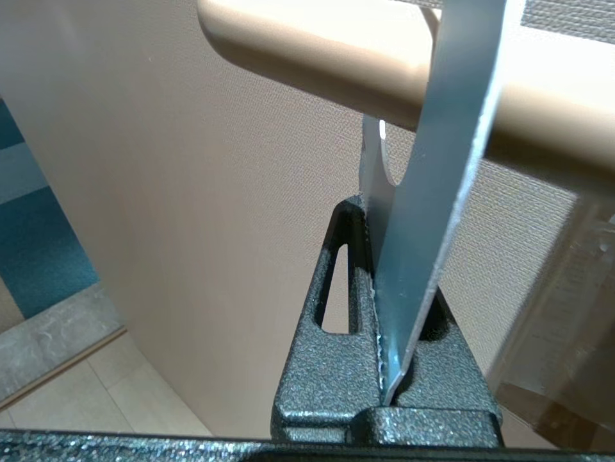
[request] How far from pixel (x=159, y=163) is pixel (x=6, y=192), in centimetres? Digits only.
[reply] 169.1
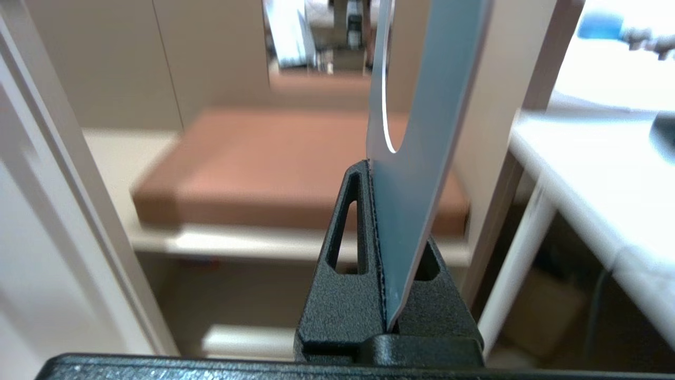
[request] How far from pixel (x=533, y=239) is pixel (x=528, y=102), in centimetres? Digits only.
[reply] 20.5
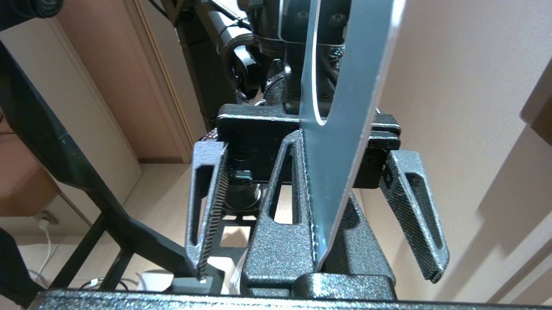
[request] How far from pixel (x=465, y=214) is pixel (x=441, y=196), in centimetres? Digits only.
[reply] 8.1
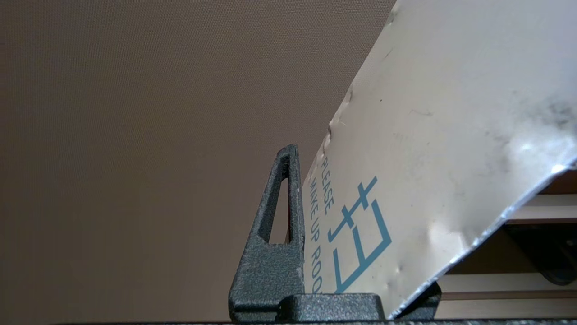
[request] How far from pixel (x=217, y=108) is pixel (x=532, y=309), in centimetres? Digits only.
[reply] 102.5
